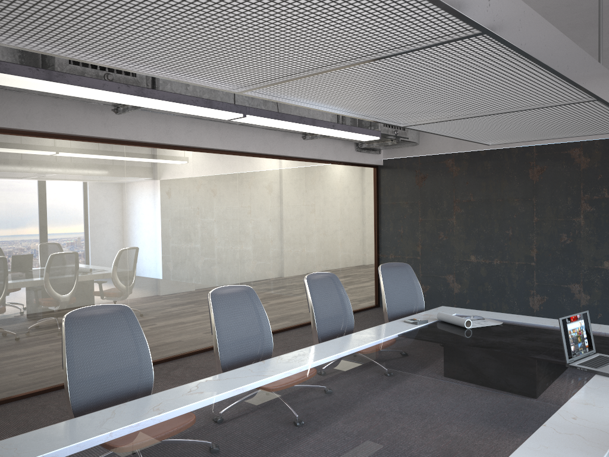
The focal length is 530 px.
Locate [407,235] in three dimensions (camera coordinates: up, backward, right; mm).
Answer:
(-113, -8717, 1705)

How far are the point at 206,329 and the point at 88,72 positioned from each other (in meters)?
3.52

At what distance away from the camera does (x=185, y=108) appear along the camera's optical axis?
12.8 ft

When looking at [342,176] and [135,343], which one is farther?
[342,176]

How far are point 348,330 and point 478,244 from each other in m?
4.26

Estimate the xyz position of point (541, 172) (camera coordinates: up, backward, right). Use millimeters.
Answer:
(767, -7278, 3271)

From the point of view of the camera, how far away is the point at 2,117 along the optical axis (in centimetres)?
456

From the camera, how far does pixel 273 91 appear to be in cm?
283

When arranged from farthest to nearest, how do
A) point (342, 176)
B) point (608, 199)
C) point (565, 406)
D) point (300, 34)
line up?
point (342, 176), point (608, 199), point (565, 406), point (300, 34)

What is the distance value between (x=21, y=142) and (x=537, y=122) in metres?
4.42

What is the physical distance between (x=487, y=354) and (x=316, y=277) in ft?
4.81

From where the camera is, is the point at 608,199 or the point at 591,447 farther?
the point at 608,199

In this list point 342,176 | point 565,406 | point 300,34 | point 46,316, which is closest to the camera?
point 300,34

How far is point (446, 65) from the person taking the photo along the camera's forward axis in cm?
238

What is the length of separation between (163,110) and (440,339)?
3362mm

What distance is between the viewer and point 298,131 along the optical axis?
262 inches

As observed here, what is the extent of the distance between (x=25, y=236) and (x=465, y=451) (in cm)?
431

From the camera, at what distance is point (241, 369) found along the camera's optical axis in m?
3.09

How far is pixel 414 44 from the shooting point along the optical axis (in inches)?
80.9

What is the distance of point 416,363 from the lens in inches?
124

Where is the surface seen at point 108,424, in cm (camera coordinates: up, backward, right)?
(-86, -231, -86)

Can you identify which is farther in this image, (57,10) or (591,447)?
(591,447)

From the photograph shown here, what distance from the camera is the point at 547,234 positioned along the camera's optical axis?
7.25 meters
